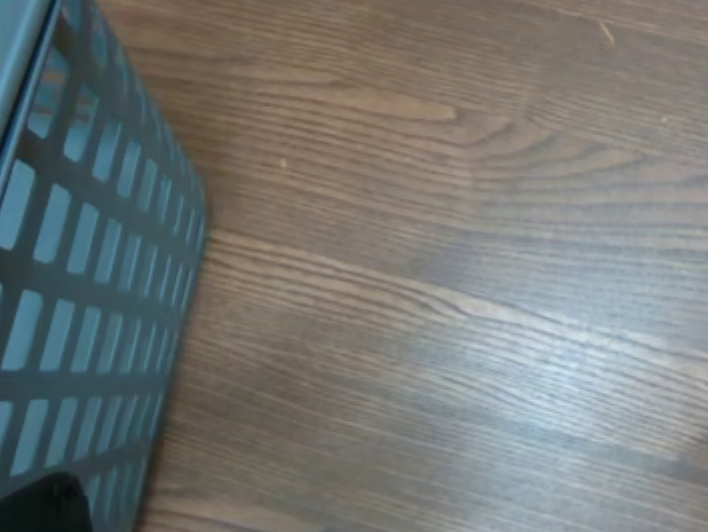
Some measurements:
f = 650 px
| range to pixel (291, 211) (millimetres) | 442 |
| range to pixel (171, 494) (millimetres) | 415 |
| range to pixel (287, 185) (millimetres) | 446 |
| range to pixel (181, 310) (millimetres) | 398 |
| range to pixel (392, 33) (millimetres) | 460 |
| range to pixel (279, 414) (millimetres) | 417 |
